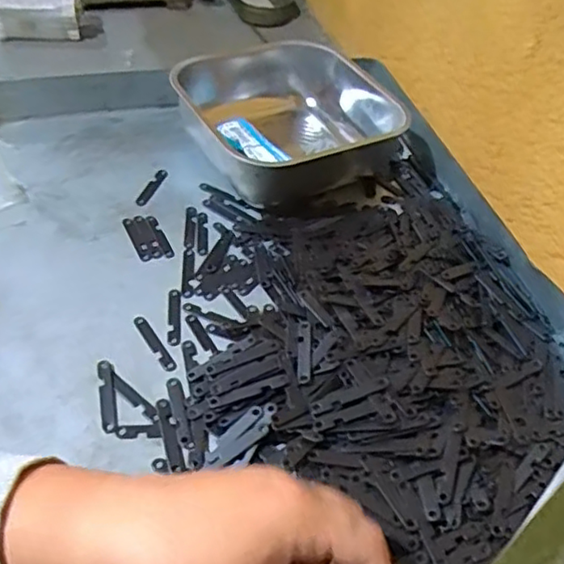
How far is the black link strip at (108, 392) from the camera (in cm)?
40.5
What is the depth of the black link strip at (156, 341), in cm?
44.1
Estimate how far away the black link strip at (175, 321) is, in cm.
45.1
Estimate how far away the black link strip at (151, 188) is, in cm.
56.0
